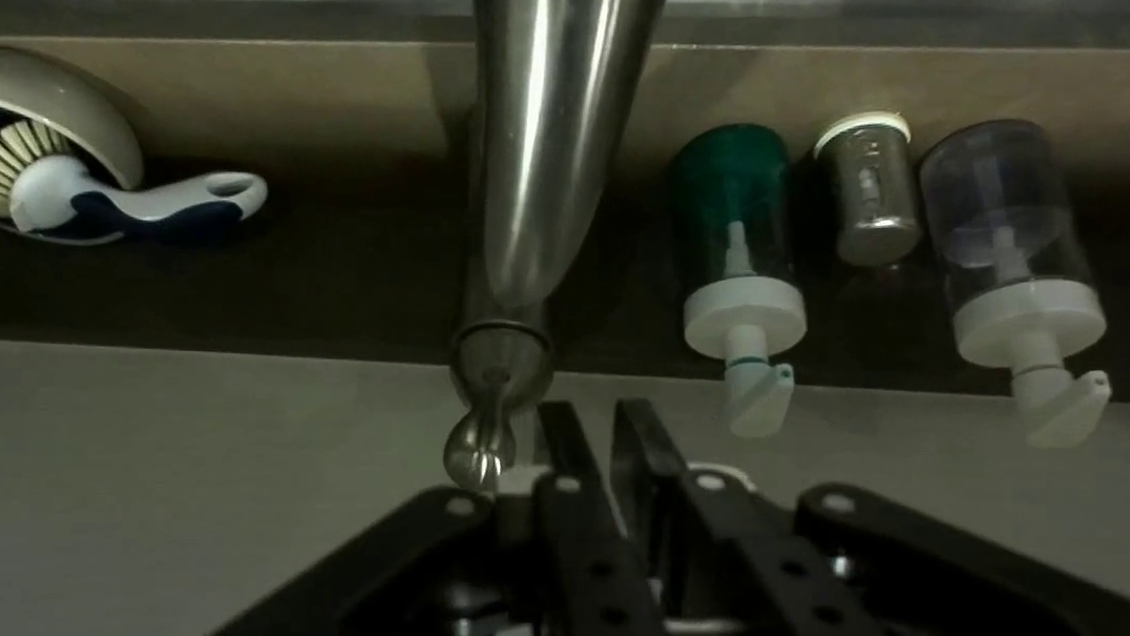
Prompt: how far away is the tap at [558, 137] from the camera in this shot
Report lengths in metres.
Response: The tap at [558, 137] sits about 0.189 m away.

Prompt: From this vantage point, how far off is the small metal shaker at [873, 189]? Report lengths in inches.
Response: I'd estimate 15.4 in.

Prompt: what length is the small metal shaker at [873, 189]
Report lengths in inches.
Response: It's 3.2 in long.

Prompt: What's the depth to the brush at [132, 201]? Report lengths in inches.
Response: Depth: 17.4 in.

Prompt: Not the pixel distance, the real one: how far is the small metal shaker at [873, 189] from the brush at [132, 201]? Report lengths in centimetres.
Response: It's about 40.0 cm.

